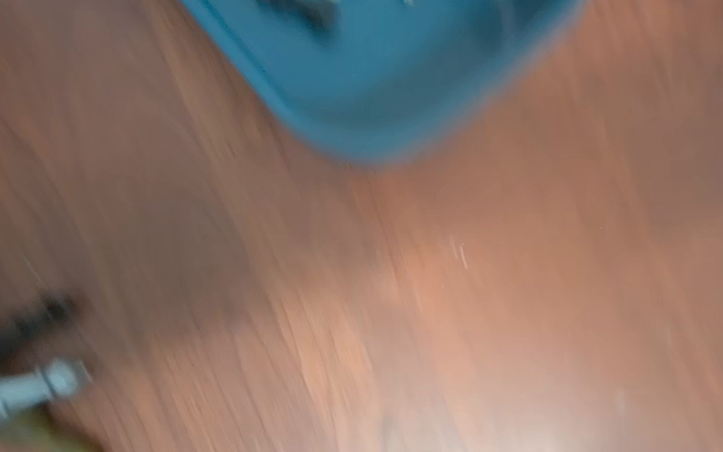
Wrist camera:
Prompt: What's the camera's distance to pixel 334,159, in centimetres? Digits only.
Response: 24.5

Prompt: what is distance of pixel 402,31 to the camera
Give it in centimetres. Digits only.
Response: 24.9

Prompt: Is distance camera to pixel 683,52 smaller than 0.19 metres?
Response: no

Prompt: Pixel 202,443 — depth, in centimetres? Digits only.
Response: 23.2

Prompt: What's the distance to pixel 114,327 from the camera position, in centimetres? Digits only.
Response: 23.9

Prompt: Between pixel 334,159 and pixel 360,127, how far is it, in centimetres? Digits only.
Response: 2.1

